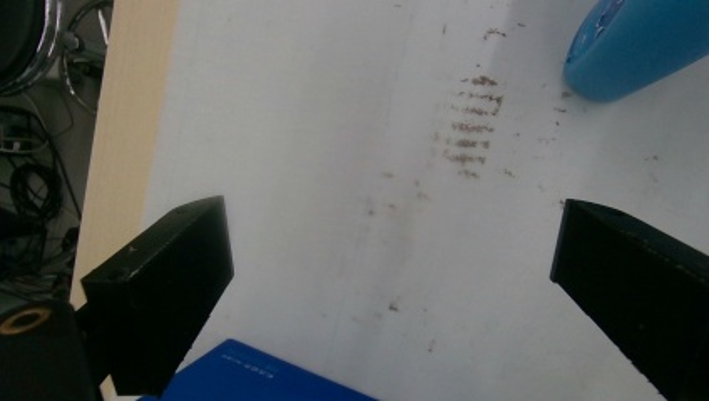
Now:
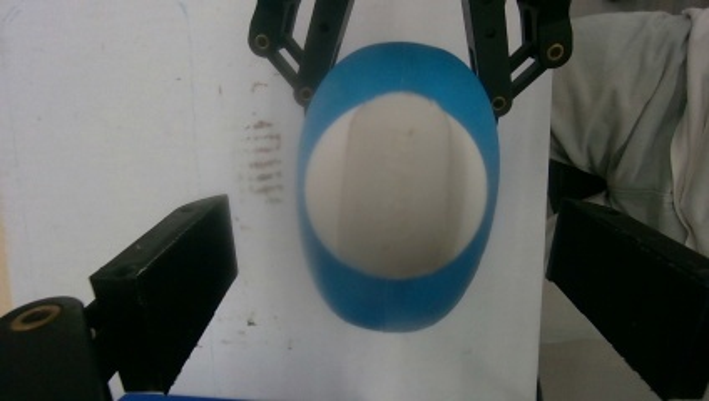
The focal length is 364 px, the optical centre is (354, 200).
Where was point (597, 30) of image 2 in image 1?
out of view
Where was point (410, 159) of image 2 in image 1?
out of view
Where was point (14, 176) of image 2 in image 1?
[185, 75]
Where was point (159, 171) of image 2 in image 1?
[342, 106]
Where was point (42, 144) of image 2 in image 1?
[224, 47]
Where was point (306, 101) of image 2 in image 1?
moved
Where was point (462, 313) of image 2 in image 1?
hidden
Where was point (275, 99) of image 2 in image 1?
[510, 54]
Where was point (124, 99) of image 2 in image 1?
[328, 16]
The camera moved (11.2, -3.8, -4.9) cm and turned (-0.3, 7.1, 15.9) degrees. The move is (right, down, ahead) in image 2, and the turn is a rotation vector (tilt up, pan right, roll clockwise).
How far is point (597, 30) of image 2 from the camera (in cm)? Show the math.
Same point in image 1: out of view, so can't triangulate
Depth ≈ 40.2 cm
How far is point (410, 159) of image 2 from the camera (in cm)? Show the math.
Same point in image 1: out of view, so can't triangulate
Depth ≈ 6.3 cm
